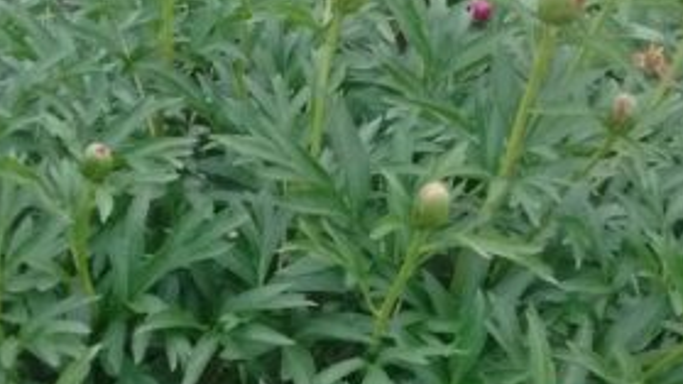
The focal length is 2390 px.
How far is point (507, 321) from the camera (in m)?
1.572
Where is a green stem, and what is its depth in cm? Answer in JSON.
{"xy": [522, 116], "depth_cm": 153.7}
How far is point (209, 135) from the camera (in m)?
1.746
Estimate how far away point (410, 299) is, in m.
1.611
